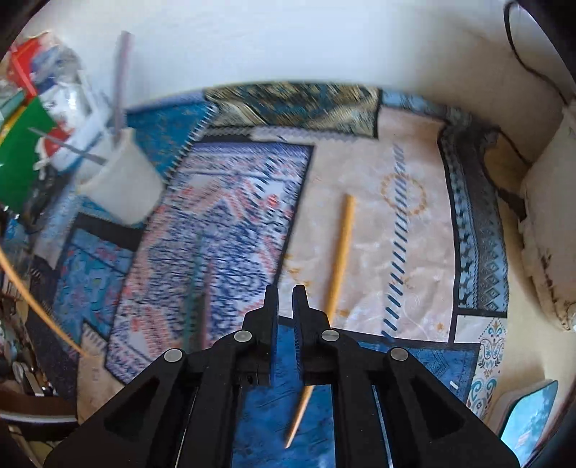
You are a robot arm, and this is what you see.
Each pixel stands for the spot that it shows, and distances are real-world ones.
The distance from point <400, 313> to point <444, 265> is 7 cm.
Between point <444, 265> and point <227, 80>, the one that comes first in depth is point <444, 265>.
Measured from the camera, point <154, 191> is 24 cm away.
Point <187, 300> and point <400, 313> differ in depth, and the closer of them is point <400, 313>.
